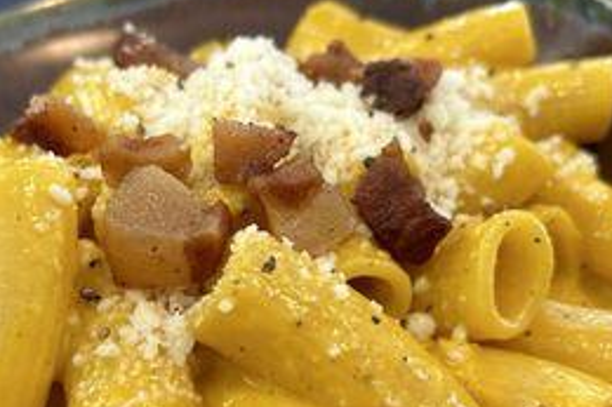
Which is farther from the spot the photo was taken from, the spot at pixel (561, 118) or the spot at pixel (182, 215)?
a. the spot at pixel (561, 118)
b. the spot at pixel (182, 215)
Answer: a
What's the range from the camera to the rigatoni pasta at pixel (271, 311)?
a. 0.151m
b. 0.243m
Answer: b
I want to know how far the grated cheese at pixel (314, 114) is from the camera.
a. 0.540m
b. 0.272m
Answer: b
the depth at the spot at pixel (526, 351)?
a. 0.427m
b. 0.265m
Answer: b
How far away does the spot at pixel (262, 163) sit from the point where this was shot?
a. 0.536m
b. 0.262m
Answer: b
